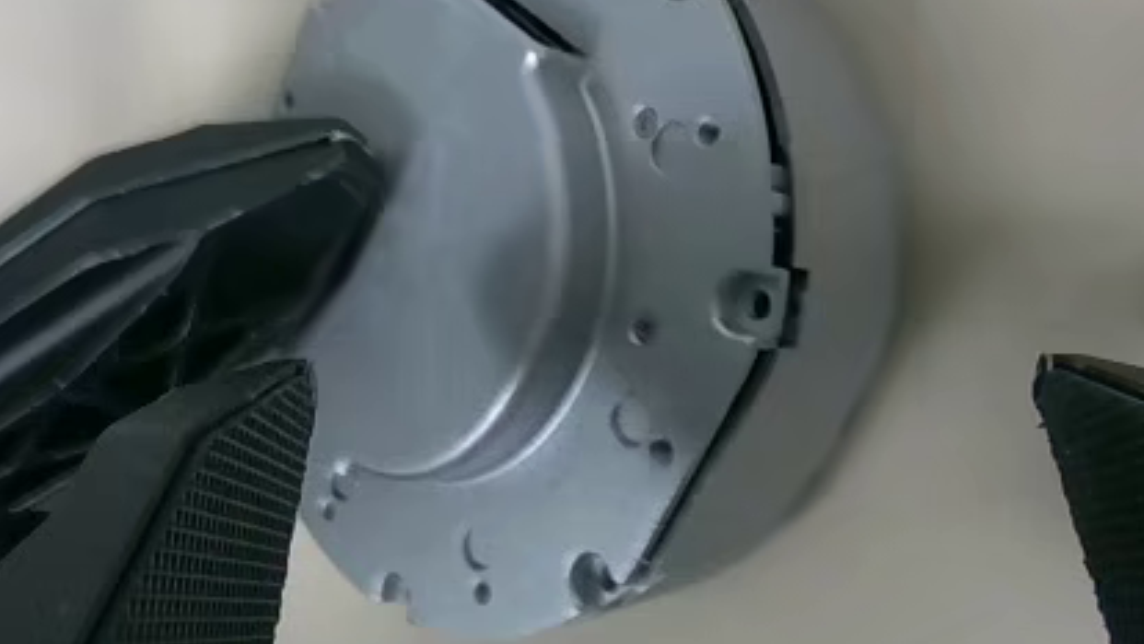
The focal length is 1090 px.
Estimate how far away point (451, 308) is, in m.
0.125
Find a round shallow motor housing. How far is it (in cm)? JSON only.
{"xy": [601, 341], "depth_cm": 11.9}
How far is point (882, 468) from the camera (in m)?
0.130
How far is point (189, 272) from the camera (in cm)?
12.0
